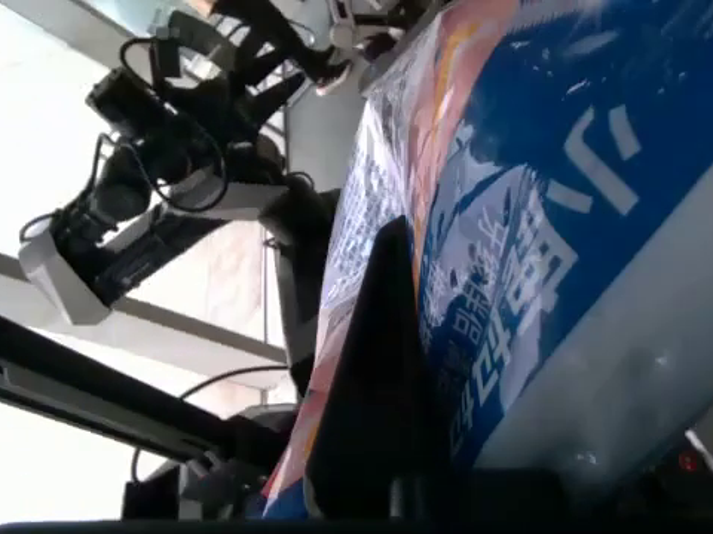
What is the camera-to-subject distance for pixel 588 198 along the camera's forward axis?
0.173 feet

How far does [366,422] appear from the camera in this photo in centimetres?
7.5

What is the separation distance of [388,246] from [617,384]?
2.19 inches

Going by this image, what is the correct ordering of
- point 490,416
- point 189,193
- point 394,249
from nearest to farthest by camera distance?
point 490,416 < point 394,249 < point 189,193

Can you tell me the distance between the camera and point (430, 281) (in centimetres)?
8.3

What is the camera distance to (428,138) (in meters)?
0.085

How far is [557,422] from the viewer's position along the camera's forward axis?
6.0 centimetres

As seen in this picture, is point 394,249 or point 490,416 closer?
point 490,416

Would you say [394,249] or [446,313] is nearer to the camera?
[446,313]

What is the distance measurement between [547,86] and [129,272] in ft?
2.038

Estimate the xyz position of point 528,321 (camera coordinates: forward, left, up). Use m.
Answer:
(0.060, -0.022, -0.007)

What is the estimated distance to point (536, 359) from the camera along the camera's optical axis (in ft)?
0.193

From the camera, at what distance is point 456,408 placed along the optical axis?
0.074 metres

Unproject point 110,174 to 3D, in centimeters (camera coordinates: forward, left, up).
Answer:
(53.0, 26.2, 10.0)

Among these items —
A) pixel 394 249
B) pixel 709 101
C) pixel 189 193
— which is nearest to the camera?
pixel 709 101

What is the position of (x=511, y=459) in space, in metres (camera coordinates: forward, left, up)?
(0.066, -0.022, -0.027)

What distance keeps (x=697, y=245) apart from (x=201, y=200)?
0.541 metres

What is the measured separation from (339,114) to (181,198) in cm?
244.5

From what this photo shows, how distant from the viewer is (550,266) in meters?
0.057

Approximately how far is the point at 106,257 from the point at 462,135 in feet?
1.997

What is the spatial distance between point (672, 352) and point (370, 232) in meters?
0.085

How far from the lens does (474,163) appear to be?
0.070 meters

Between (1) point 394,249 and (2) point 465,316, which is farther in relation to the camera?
(1) point 394,249
